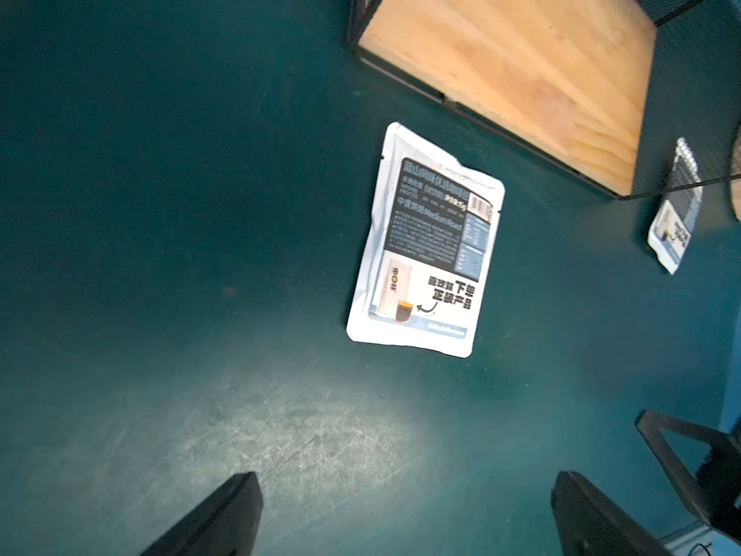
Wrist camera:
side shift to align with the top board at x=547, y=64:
right by 4.1 inches
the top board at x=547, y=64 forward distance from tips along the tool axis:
8.5 inches
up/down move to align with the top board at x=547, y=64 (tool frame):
up by 5.0 inches
